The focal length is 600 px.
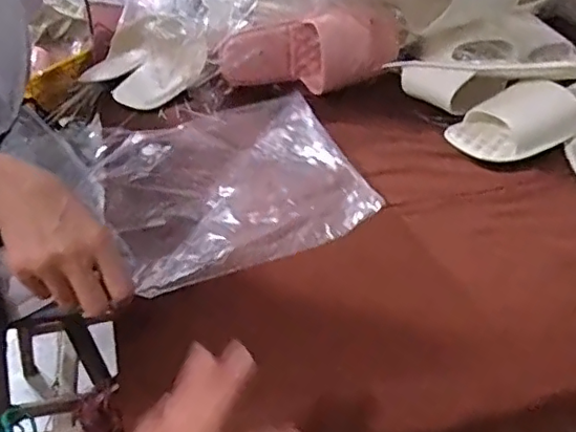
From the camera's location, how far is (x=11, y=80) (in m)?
0.816

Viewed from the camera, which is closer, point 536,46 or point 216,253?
point 216,253

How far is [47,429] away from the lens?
3.640 ft

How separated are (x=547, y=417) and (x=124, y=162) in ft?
1.384

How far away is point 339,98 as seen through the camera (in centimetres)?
80.8

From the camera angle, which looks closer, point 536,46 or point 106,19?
point 536,46

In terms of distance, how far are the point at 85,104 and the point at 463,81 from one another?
494 mm

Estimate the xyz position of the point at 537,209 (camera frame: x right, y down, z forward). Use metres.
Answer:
(0.235, -0.006, 0.590)

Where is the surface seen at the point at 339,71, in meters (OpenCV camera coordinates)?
(0.066, -0.188, 0.807)

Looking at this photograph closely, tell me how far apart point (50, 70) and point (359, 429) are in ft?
5.858

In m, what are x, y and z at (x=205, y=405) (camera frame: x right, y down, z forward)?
(-0.044, 0.100, 0.315)

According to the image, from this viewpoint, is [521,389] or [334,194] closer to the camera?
[521,389]

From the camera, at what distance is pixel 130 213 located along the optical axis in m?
0.550

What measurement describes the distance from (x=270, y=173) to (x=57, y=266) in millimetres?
250

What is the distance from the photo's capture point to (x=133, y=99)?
80.9cm

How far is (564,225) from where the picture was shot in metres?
0.574

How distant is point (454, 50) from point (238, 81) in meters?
0.273

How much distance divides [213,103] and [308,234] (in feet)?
1.237

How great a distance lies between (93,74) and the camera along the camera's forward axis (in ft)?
2.744

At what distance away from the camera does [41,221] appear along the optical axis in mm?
423

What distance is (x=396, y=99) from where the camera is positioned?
79.6 cm

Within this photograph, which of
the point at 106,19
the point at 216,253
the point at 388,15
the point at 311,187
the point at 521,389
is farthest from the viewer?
the point at 106,19

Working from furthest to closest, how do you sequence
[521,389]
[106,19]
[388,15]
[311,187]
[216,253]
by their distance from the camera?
[106,19] → [388,15] → [311,187] → [216,253] → [521,389]
